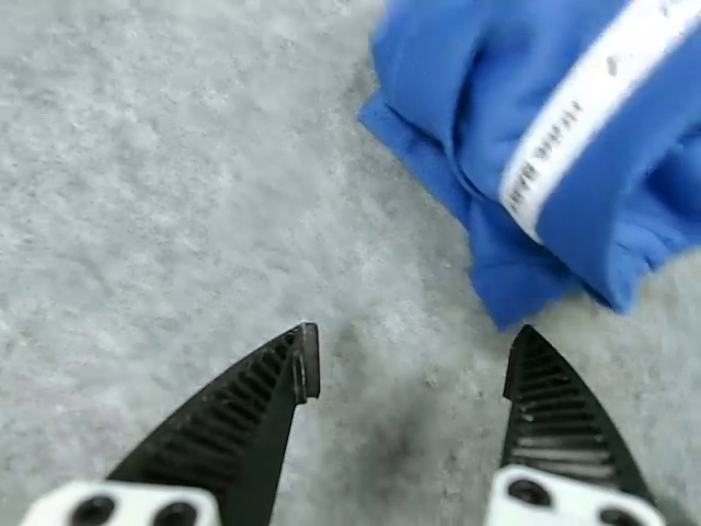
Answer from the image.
what depth is the surface at <594, 21> at
=> about 9.3 cm
Quick one: depth of the surface at <446, 19>?
=> about 10.9 cm
Could you check if the surface at <153, 468> is closer to the camera than 12 cm? Reply YES or NO.
=> YES
Tell me whether the surface at <452, 433> is closer to the camera than the surface at <678, 49>. Reply YES or NO.
=> NO
which one closer to camera, the surface at <296, 36> or the surface at <572, 194>?
=> the surface at <572, 194>
